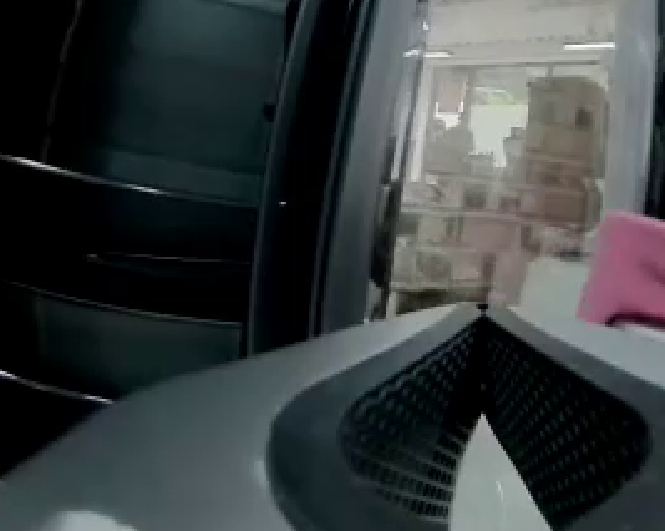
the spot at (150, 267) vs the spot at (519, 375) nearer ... the spot at (519, 375)
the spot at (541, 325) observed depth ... 94 mm
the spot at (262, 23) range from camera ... 422 mm
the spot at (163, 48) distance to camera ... 425 mm
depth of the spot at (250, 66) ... 437 mm
